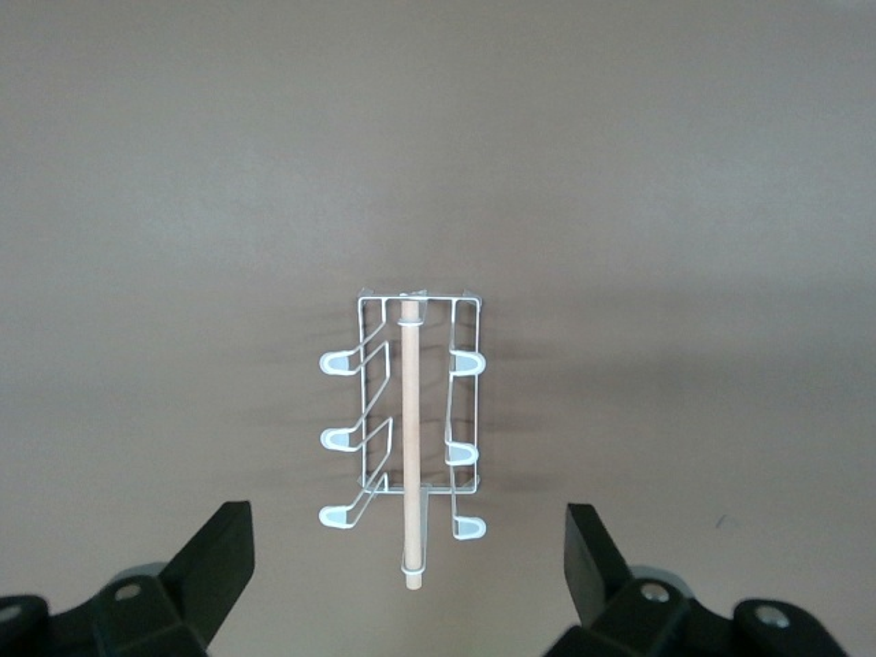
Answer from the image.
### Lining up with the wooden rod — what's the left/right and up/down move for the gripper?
You'd go 2 cm to the left and 6 cm up.

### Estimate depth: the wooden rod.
Looks like 41 cm.

